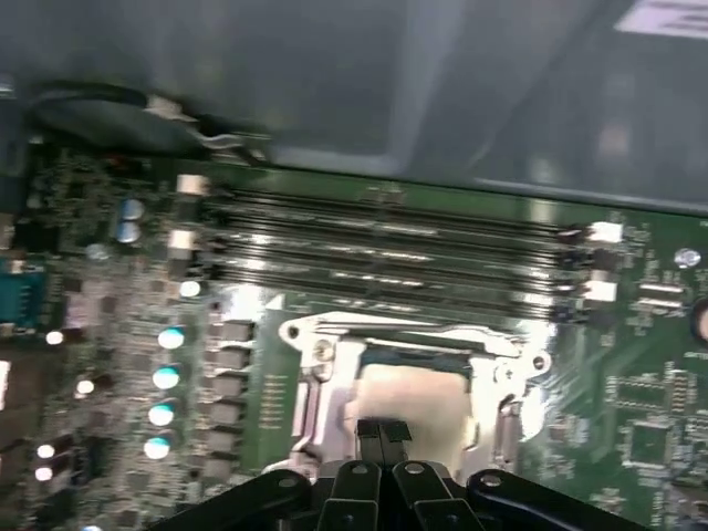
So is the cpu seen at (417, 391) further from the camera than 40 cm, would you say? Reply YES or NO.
NO
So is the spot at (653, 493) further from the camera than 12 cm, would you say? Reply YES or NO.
YES
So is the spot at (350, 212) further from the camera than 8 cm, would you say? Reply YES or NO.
YES
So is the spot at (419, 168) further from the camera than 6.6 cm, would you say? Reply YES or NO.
YES
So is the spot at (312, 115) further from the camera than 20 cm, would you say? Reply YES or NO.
NO
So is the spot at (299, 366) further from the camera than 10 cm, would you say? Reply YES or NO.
YES
